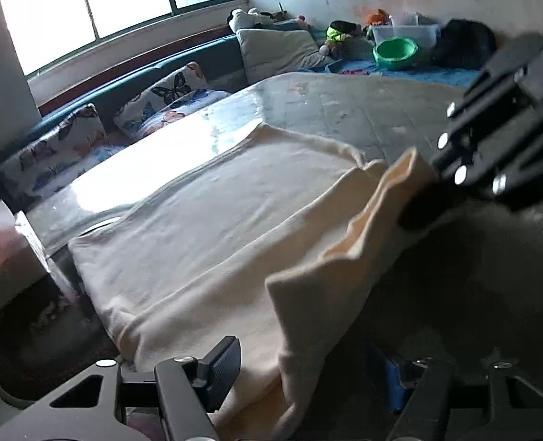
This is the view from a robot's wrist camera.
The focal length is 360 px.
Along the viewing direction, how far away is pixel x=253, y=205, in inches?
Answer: 12 inches
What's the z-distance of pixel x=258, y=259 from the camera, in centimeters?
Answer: 22 centimeters
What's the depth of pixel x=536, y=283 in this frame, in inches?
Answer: 7 inches
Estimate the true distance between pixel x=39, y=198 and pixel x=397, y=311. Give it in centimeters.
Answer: 161 centimeters
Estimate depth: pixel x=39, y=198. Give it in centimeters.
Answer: 134 centimeters
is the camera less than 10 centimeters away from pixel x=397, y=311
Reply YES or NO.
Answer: NO
